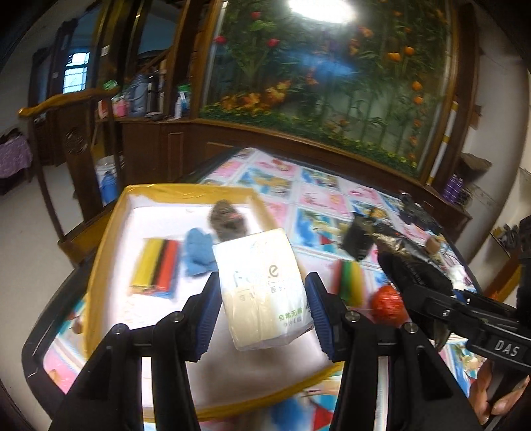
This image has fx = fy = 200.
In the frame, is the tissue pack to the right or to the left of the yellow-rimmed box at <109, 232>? Right.
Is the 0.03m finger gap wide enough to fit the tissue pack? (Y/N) N.
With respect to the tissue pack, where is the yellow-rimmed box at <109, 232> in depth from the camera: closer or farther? Farther.
